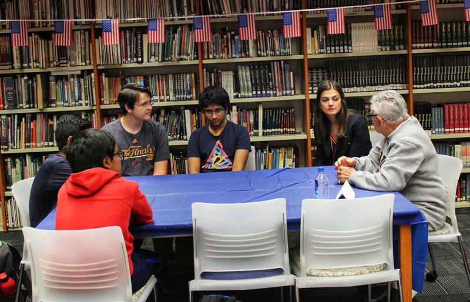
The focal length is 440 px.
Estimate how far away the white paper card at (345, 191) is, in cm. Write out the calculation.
Edge pixels: (336, 196), (355, 196)
Real size ≈ 10.2 cm
Size in the image = 355 - 336 = 19 px
Distance = focal length * real size / size in the image = 440 * 10.2 / 19 = 236.2 cm
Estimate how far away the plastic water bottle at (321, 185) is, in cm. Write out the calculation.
Edge pixels: (321, 167), (322, 199)
Real size ≈ 18.5 cm
Size in the image = sqrt((322 - 321)^2 + (199 - 167)^2) = 32 px
Distance = focal length * real size / size in the image = 440 * 18.5 / 32 = 254.4 cm
